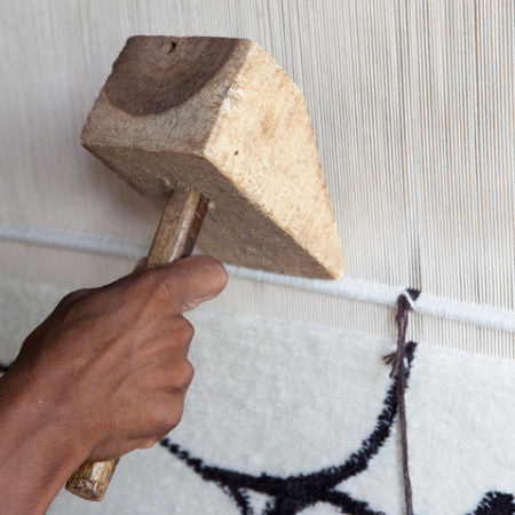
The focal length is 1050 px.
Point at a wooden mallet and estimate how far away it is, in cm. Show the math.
Location: (214, 163)
Edges: (101, 499), (204, 39)
Size in the image = √((204 - 101)² + (499 - 39)²) = 471 px
Real size ≈ 24.0 cm
Distance = focal length · real size / size in the image = 1050 · 24.0 / 471 = 53.5 cm
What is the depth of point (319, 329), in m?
0.62
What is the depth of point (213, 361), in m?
0.67
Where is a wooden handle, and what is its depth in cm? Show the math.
Location: (160, 252)
Edges: (85, 497), (190, 190)
Size in the image = √((190 - 85)² + (497 - 190)²) = 324 px
Real size ≈ 16.5 cm
Distance = focal length · real size / size in the image = 1050 · 16.5 / 324 = 53.5 cm
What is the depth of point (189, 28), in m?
0.61
